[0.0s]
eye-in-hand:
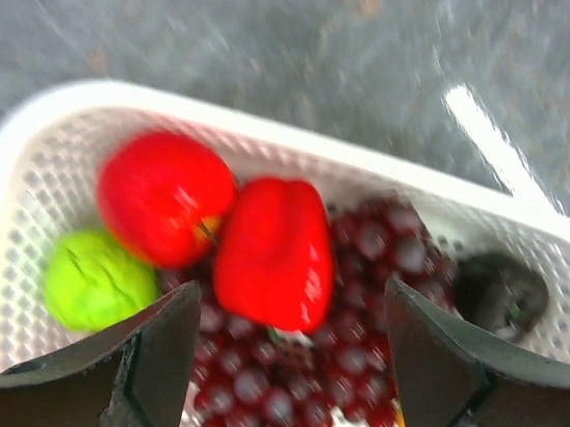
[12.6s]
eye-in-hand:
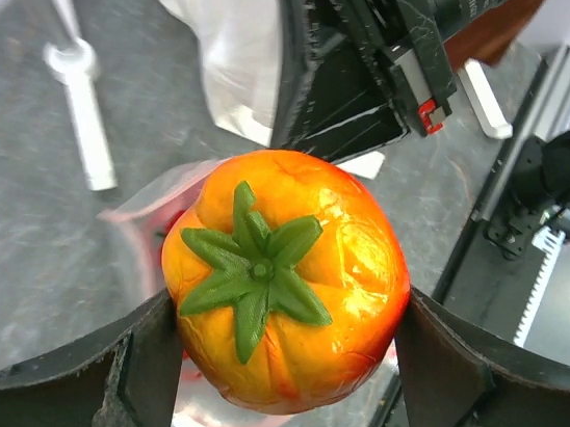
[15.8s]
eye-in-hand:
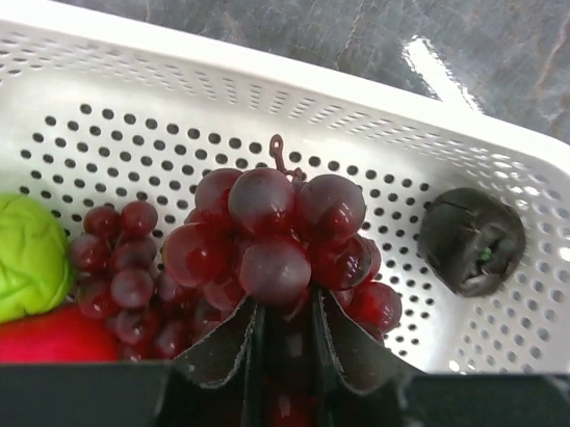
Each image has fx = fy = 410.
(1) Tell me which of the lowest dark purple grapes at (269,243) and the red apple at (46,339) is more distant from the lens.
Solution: The red apple.
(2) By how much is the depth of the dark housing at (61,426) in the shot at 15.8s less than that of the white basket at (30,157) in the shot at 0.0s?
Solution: 17.6 cm.
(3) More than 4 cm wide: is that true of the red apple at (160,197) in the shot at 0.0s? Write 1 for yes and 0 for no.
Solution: 1
